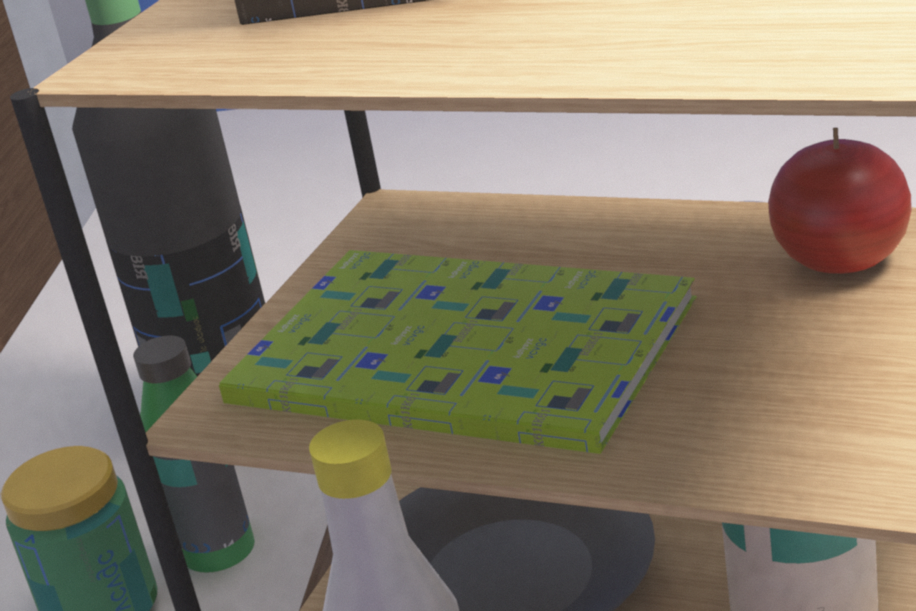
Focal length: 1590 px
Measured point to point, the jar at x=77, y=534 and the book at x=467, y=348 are 0.266 m apart.
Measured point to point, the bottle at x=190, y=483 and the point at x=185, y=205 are 0.171 m apart.
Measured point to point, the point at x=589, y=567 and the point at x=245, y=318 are 0.287 m apart.
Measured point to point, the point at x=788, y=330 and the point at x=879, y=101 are 0.234 m apart.
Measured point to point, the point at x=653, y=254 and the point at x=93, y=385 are 0.513 m apart.
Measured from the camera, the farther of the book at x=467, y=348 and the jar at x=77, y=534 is the jar.
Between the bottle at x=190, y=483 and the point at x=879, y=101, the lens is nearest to the point at x=879, y=101.
